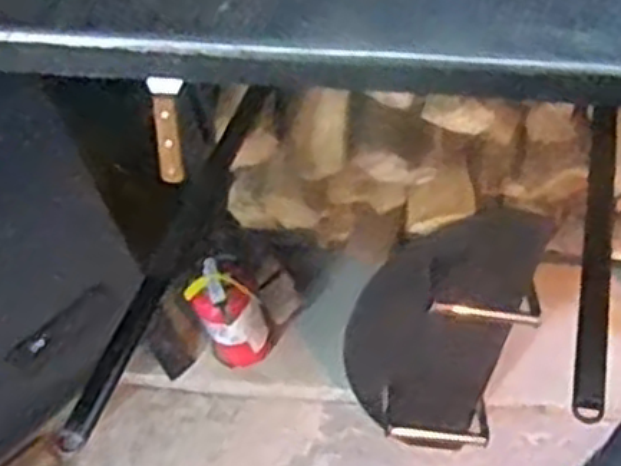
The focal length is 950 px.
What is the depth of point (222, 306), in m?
1.456
